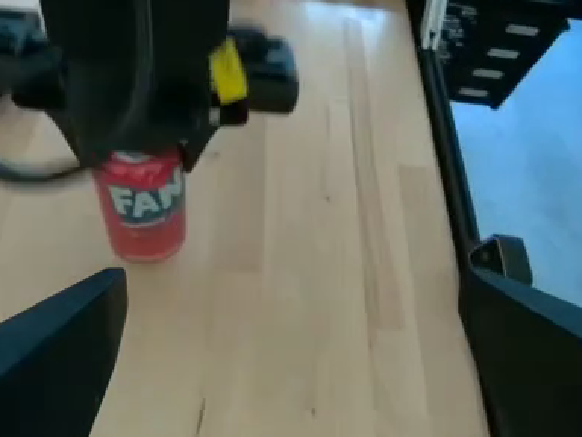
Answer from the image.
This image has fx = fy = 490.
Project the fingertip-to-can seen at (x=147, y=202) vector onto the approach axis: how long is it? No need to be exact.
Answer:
226 millimeters
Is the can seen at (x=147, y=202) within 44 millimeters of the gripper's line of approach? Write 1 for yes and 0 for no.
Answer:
0
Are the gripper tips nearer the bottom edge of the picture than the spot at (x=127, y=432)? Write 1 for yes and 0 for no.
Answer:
0
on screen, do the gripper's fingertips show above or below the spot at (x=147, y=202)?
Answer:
below
